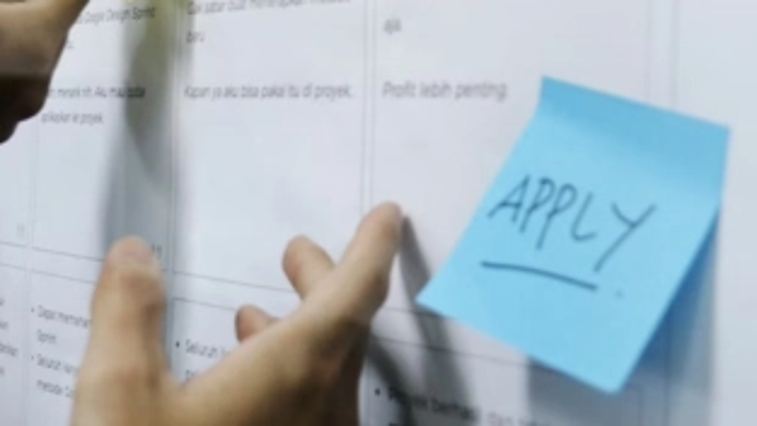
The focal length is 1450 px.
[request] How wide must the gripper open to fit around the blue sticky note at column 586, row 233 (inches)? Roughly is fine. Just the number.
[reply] 3
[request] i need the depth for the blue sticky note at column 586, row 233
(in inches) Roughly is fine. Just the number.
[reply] 16
